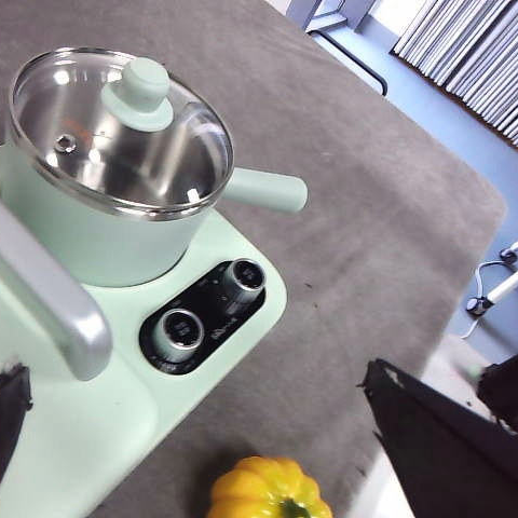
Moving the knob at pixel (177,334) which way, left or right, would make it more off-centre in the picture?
Left
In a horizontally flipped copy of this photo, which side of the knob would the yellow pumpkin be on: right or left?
Left
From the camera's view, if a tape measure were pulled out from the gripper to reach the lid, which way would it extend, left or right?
Left
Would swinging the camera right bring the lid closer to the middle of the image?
No
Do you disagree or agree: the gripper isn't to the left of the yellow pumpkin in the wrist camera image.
Disagree
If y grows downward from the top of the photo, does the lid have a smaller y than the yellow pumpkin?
Yes
